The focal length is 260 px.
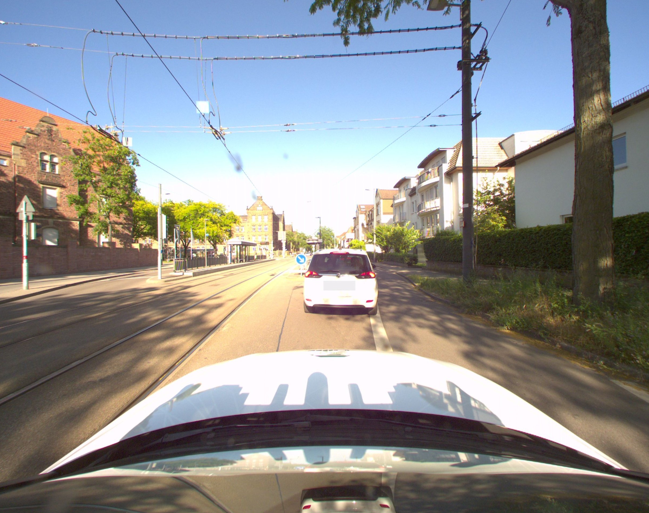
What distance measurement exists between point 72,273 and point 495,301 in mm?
27630

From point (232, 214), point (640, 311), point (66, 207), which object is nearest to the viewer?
point (640, 311)

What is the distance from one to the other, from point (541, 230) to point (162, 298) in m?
13.9

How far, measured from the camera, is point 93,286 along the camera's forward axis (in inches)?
514

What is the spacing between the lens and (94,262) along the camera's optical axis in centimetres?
2298

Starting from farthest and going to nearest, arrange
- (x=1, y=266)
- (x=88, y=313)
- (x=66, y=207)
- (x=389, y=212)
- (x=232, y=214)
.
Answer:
(x=232, y=214) > (x=389, y=212) > (x=66, y=207) > (x=1, y=266) > (x=88, y=313)

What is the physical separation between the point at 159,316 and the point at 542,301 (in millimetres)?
8557

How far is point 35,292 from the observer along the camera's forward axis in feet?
35.4

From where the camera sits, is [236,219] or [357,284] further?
[236,219]

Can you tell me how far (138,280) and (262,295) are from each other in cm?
1077

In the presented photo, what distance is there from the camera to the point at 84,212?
3046cm

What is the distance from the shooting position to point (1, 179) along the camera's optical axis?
27716 millimetres

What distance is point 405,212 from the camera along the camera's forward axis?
35329mm

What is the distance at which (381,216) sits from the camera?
49418mm

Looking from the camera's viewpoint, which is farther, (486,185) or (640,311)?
(486,185)

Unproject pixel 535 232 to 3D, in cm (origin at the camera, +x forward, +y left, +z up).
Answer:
(965, -786, 89)

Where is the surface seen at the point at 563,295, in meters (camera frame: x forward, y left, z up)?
(4.80, -4.40, -0.70)

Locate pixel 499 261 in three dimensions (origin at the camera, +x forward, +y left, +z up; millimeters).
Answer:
(11610, -7835, -231)

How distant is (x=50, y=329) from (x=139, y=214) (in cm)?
7250

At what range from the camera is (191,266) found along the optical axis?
2184 centimetres

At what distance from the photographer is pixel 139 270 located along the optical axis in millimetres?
24971

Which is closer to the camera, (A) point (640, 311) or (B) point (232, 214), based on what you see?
(A) point (640, 311)

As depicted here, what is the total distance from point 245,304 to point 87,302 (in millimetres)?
5749
